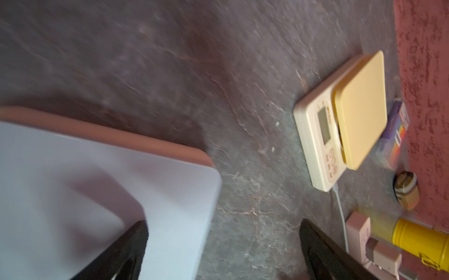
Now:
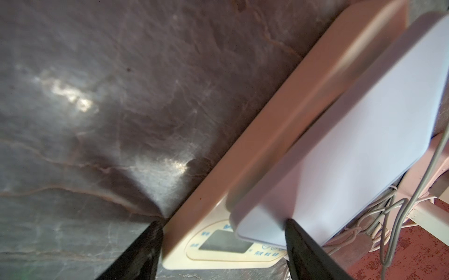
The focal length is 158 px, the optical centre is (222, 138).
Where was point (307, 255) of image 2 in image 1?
on the gripper
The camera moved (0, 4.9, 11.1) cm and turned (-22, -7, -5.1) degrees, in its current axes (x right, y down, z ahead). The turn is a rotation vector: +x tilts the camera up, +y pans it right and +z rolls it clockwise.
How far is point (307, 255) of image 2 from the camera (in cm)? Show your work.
In image 1: it moves with the camera, so can't triangulate
Depth by eye ≈ 7.0 cm
